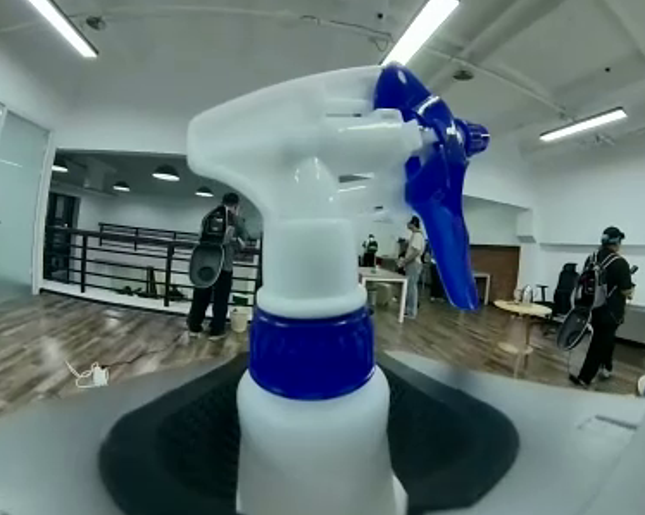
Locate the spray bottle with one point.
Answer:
(309, 397)

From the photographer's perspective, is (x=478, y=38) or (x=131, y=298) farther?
(x=131, y=298)

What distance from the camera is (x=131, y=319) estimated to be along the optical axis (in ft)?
8.753

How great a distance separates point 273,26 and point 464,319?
510.6cm

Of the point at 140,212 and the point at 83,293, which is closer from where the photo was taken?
the point at 83,293

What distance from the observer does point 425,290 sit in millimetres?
5656

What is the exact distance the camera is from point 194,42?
2353 mm

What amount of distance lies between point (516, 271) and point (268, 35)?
5699 mm

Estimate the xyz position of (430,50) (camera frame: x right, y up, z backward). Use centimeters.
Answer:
(96.3, 177.0, -176.6)

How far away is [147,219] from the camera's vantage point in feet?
17.369

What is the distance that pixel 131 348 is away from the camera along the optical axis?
6.714 feet

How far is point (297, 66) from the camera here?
2831 millimetres

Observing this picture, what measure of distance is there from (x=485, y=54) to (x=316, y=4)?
1890 mm

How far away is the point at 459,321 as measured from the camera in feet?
13.481

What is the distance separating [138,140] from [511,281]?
6.824m

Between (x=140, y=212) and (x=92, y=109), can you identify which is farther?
(x=140, y=212)

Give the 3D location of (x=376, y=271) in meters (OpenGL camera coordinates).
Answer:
(0.917, -0.240, -4.371)

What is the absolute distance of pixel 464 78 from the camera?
188.1cm
